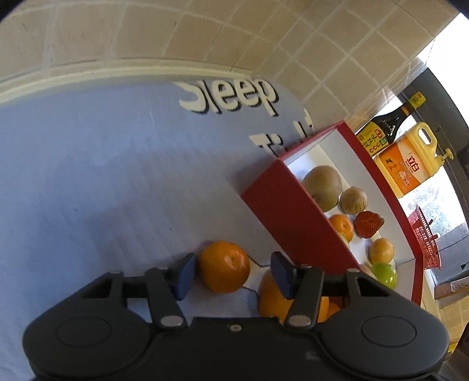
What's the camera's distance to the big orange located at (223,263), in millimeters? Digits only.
147
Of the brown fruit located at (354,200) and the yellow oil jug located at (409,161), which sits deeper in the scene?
yellow oil jug
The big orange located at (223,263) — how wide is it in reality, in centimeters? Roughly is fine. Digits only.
4
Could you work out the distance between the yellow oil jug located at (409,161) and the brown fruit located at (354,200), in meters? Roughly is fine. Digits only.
0.36
